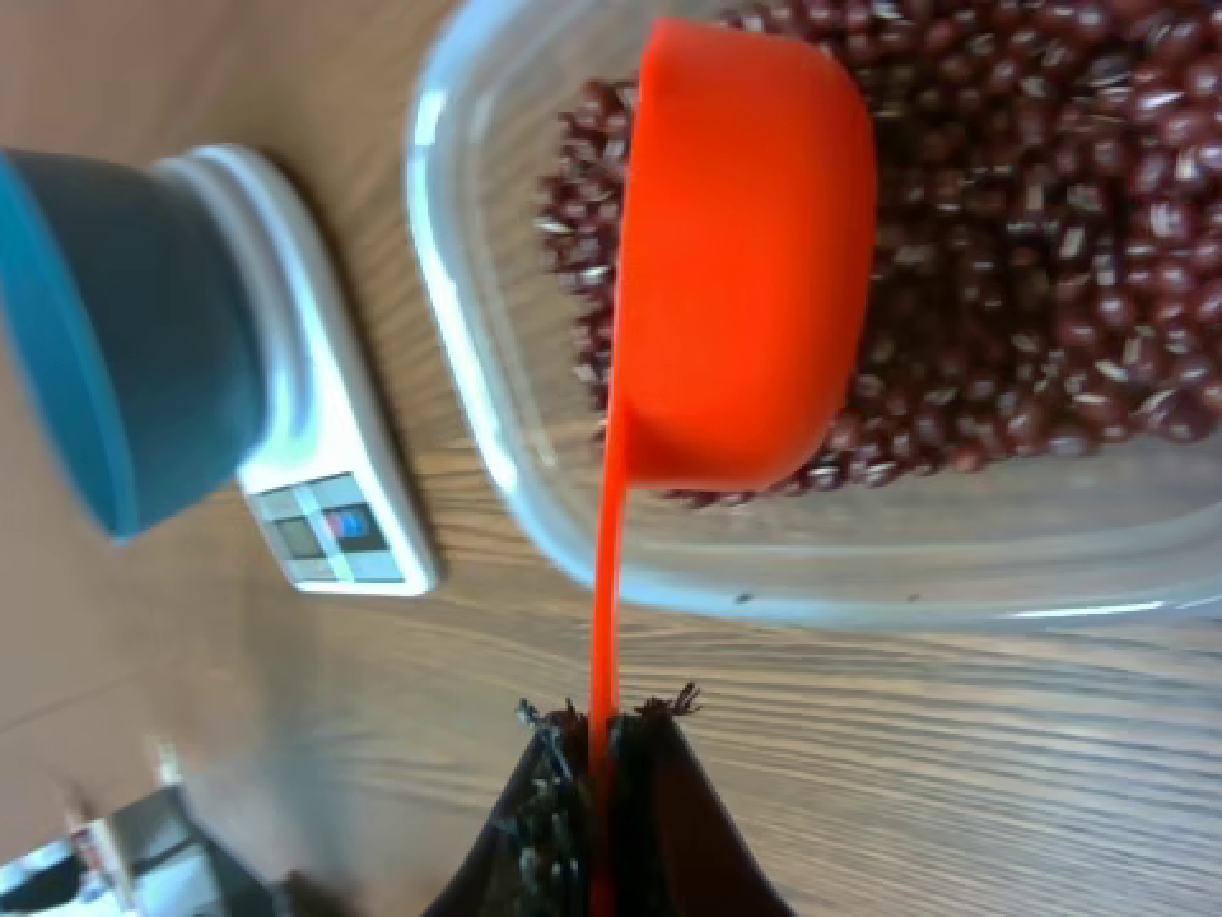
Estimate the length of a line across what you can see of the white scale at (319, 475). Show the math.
Actual size ≈ 21.4 cm
Edge pixels: (206, 145), (362, 593)
Size in the image = √((362 − 206)² + (593 − 145)²) = 474 px
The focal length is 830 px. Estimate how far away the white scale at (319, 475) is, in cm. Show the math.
Distance = focal length × actual size ÷ size in the image = 830 × 21.4 ÷ 474 = 37.5 cm
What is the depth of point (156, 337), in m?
0.299
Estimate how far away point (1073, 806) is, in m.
0.188
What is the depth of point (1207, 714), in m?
0.162
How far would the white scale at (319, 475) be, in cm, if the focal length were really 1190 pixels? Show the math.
Distance = focal length × actual size ÷ size in the image = 1190 × 21.4 ÷ 474 = 53.7 cm
